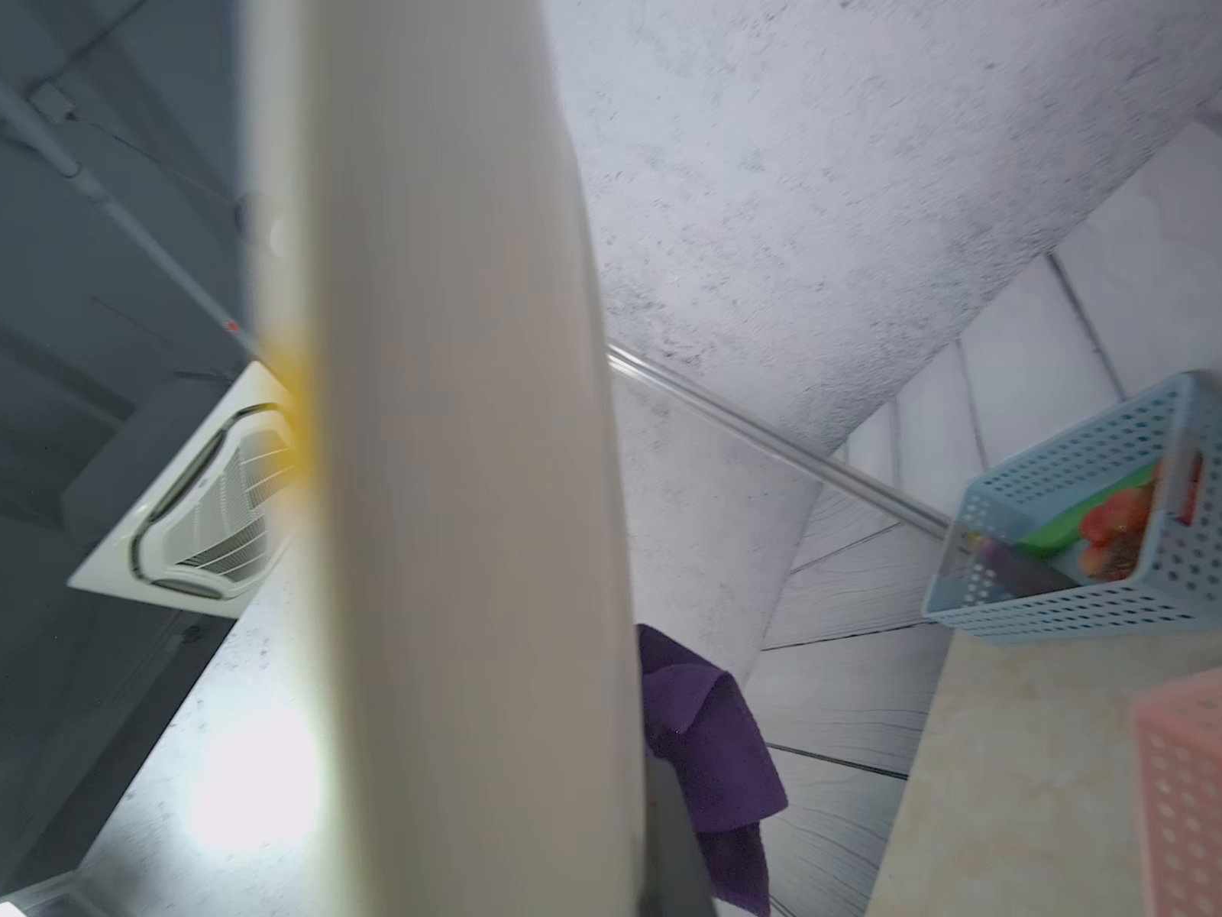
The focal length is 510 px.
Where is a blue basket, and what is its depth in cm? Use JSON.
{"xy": [1178, 594], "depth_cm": 41.0}
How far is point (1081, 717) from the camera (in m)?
0.480
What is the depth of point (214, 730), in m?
0.669
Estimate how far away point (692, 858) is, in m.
0.073
